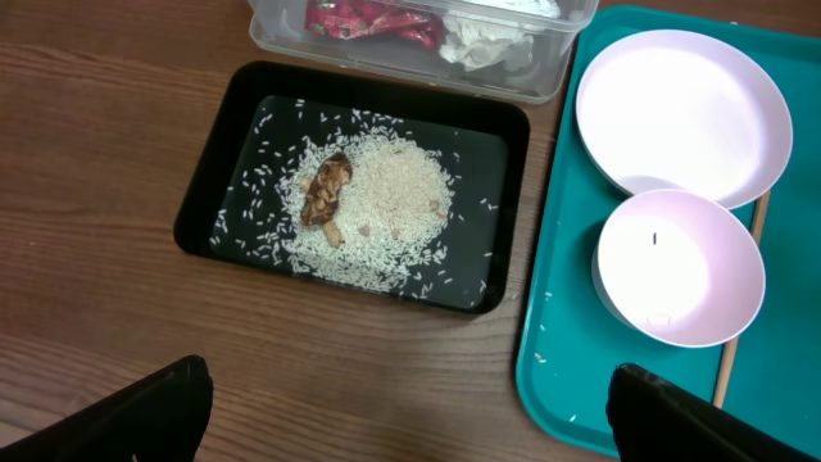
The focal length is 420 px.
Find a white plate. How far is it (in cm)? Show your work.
Position in the image: (683, 113)
Opposite edges: (576, 100), (792, 132)
Size in the image = sqrt((792 - 576)^2 + (132 - 100)^2) = 218 px
Physical size: about 18.6 cm
Distance = focal length * physical size / size in the image = 420 * 18.6 / 218 = 35.8 cm
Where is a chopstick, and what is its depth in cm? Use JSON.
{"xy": [720, 386], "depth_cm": 32.2}
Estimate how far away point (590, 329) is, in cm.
33.9
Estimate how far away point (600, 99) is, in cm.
38.7
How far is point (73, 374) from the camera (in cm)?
34.2
